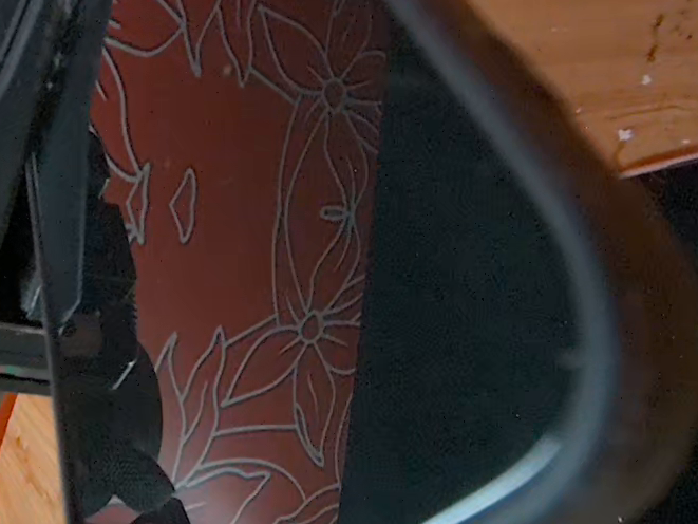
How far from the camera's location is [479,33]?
5.7 centimetres

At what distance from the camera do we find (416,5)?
0.06 meters

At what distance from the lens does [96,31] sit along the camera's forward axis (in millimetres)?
116

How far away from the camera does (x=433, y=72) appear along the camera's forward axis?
5.5 cm

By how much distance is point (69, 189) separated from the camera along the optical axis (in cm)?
11.6

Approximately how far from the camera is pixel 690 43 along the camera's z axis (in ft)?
0.90

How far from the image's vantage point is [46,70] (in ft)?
0.38

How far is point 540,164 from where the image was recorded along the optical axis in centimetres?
4.9
